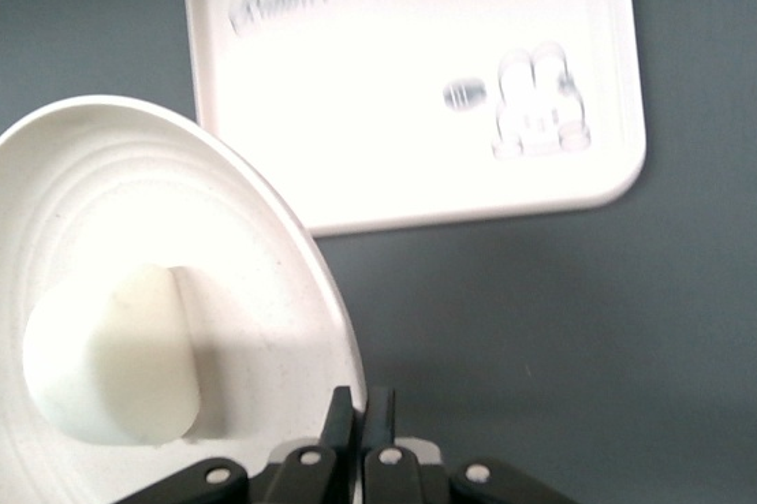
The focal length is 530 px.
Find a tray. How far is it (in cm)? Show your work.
Location: (411, 59)
Opposite edges: (195, 85), (635, 40)
Span in pixels = √((635 − 195)² + (85 − 40)²) = 442 px
Real span ≈ 31.0 cm
Distance from the camera = focal length × real span / span in pixels = 530 × 31.0 / 442 = 37.2 cm
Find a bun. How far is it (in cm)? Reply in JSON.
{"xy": [108, 359], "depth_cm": 19.5}
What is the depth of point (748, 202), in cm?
29.6
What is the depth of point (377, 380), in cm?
37.3
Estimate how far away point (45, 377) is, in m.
0.193
